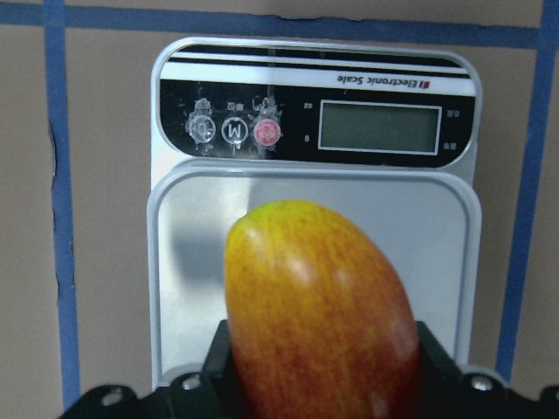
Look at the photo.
### Find the mango. Give the pixel, then the depth in inches.
(319, 305), 4.6 inches

### So how far away from us is the spot at (264, 373) in this picture?
4.7 inches

### At which pixel can you see the display, and how far away, in inches?
(376, 127), 7.1 inches

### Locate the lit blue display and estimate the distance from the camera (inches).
I can't tell, because I don't see any lit blue display.

